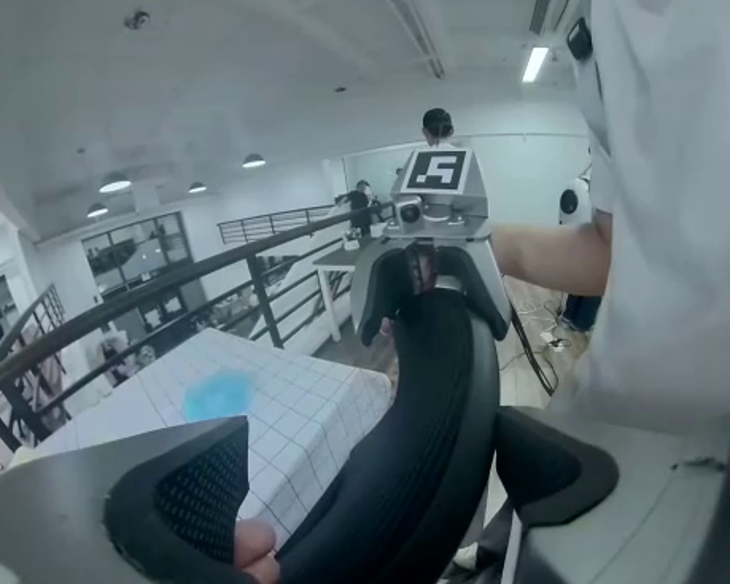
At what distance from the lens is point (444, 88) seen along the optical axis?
3.757 metres

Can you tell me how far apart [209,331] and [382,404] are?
0.851 metres

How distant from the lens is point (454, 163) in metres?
0.215

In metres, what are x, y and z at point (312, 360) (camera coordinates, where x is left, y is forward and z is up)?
(0.166, 0.741, -0.218)

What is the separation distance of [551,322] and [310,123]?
6103mm

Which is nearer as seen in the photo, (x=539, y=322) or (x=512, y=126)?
(x=539, y=322)

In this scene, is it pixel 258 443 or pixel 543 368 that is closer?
pixel 258 443

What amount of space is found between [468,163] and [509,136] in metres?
5.226

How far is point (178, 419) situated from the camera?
53.4cm

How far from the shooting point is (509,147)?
3.780 metres

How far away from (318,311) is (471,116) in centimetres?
467.6

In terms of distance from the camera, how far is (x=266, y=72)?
9.657 feet

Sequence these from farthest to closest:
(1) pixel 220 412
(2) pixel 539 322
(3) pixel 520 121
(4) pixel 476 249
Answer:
(3) pixel 520 121, (2) pixel 539 322, (1) pixel 220 412, (4) pixel 476 249

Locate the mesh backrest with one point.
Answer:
(411,467)

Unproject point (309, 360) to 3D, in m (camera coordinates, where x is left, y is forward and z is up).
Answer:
(0.176, 0.739, -0.217)

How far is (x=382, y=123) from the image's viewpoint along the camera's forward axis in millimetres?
4566

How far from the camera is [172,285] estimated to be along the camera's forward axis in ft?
3.460

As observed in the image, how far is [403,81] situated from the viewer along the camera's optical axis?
13.041 feet
